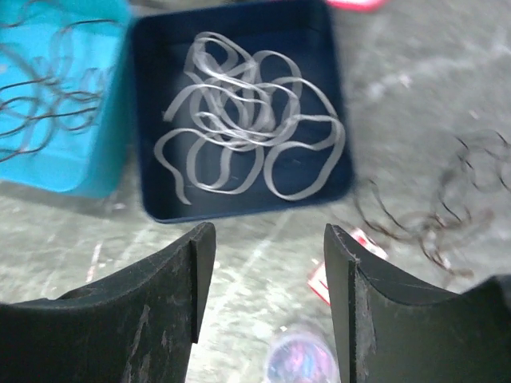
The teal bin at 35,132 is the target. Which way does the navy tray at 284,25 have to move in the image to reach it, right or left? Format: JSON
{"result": "left"}
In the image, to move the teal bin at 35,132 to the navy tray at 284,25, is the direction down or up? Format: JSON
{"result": "up"}
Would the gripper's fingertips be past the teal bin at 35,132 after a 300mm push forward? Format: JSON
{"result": true}
